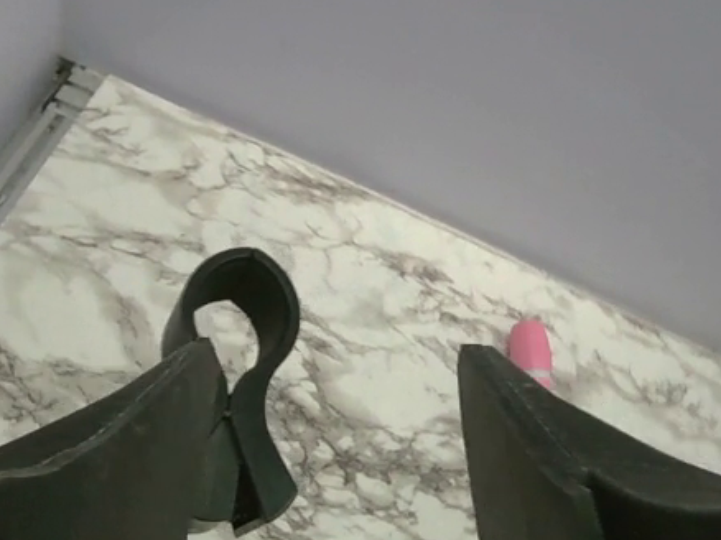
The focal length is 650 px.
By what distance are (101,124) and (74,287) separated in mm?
193

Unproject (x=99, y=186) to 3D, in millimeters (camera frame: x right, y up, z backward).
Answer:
(-249, 79, -617)

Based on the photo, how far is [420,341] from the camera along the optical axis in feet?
2.232

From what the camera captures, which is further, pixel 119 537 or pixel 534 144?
pixel 534 144

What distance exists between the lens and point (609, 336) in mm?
814

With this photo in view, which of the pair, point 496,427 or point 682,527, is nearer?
point 682,527

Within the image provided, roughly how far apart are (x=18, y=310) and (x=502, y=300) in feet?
1.670

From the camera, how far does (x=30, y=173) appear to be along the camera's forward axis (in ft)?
1.959

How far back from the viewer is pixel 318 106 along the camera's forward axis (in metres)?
0.698

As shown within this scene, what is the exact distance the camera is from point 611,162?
687 mm

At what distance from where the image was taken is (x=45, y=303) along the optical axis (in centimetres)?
53.6

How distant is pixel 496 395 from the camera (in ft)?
0.370

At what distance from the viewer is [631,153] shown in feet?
2.215

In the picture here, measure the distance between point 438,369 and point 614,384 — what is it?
25.0cm

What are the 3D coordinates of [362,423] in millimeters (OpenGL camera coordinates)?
(2, -144, -600)

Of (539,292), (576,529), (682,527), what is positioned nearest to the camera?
(682,527)

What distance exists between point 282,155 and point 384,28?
0.194 meters

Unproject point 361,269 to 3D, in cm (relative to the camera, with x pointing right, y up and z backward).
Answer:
(0.1, 0.1, -69.9)

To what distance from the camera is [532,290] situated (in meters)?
0.797

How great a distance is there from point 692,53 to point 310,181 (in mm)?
403

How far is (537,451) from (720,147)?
67.5cm

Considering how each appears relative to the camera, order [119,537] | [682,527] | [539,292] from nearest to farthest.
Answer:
1. [682,527]
2. [119,537]
3. [539,292]

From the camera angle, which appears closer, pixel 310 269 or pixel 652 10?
pixel 652 10
